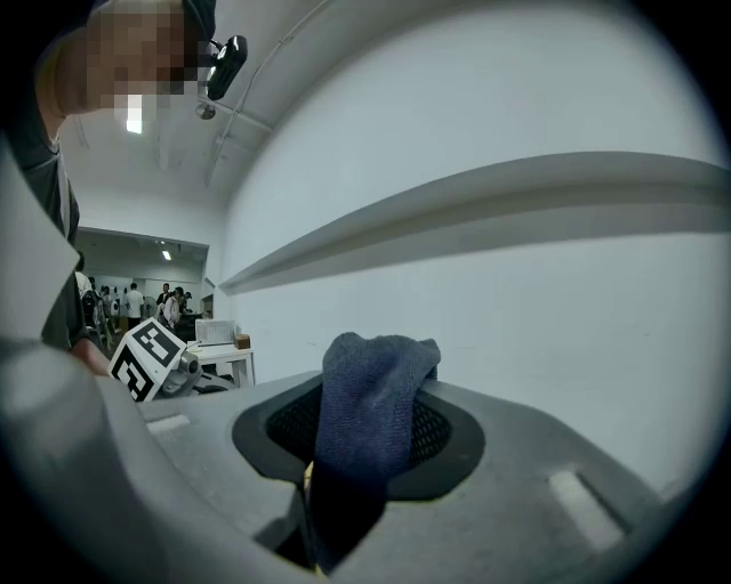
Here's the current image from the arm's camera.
Does pixel (366, 177) lie farther from the camera than pixel (249, 313)?
a. No
b. Yes
Answer:
a
Does pixel (331, 414) lie farther from the camera than pixel (337, 187)?
a. Yes
b. No
Answer:
b
Does pixel (350, 415) lie farther from the camera than pixel (216, 236)?
a. Yes
b. No
Answer:
b
What depth would a depth sensor at the camera report for pixel (442, 175)?
a. 351 mm
b. 188 mm
Answer:
a
Between pixel (216, 236) and pixel (442, 175), how far is it?
a. 6110 mm
b. 11471 mm
c. 3254 mm
d. 21537 mm
Answer:
c
What's the straight distance from pixel (366, 177) over to pixel (337, 187)?
a. 131 mm
b. 61 mm
Answer:
a
So how far is pixel (331, 414) from pixel (249, 313)?
a. 1821 mm
b. 1083 mm
c. 3063 mm
d. 5151 mm
Answer:
a
